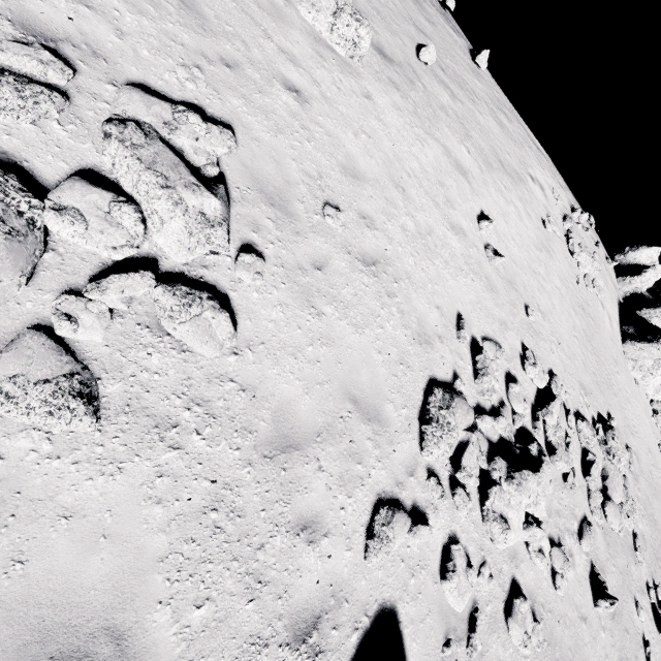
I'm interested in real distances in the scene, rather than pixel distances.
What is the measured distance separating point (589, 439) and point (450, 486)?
27.7ft

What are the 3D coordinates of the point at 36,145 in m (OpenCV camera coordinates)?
(-3.41, -2.15, 3.83)

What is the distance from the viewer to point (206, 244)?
4.43 meters

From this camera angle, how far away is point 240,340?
4.71m

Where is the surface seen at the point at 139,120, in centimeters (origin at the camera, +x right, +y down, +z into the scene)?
(-255, -281, 442)

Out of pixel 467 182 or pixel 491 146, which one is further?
pixel 491 146

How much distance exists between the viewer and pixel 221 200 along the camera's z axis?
466 cm

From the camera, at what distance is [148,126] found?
4430 mm

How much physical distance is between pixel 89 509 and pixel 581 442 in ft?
46.5

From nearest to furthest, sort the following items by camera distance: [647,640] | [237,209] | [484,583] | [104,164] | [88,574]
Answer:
1. [88,574]
2. [104,164]
3. [237,209]
4. [484,583]
5. [647,640]

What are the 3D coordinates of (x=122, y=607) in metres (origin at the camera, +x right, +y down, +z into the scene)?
(-1.97, 2.62, 3.12)

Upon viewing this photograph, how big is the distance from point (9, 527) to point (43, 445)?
2.18ft

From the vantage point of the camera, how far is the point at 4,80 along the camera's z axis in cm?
372

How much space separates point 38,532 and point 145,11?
7410 mm

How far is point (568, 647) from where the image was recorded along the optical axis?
7.95 meters

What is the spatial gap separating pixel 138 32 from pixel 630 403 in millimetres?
24722

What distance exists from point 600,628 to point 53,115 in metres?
16.3

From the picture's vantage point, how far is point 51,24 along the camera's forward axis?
4.37m

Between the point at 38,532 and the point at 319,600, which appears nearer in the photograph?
the point at 38,532

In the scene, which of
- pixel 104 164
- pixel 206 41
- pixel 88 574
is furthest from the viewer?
pixel 206 41

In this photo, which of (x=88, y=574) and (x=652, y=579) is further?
(x=652, y=579)

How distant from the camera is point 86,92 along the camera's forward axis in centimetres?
438

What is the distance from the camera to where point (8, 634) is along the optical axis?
8.72 ft
